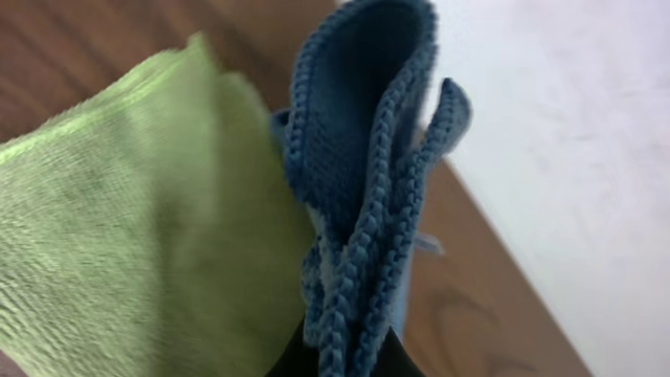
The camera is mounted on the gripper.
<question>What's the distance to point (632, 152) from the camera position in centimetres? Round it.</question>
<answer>It's 24 cm away.</answer>
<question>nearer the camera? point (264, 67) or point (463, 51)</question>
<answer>Point (264, 67), I think.</answer>
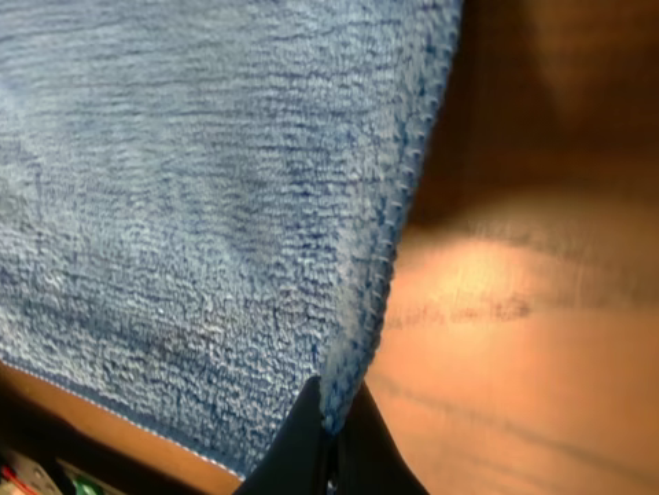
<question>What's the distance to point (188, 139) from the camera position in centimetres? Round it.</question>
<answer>It's 12 cm away.</answer>
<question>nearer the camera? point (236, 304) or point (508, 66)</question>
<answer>Point (508, 66), I think.</answer>
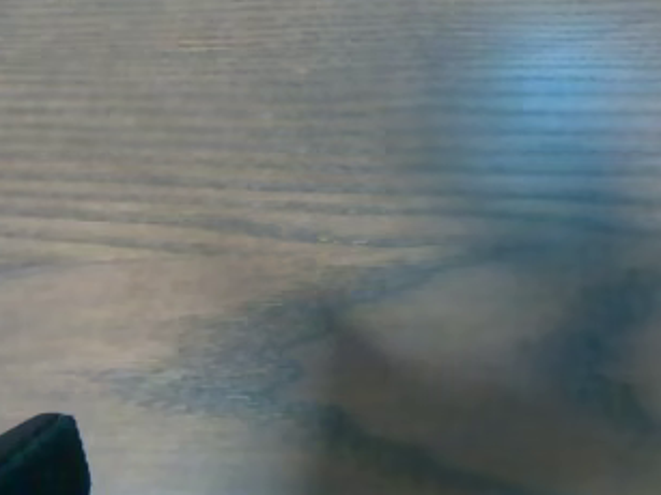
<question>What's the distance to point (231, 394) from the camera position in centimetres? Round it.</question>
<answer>It's 20 cm away.</answer>
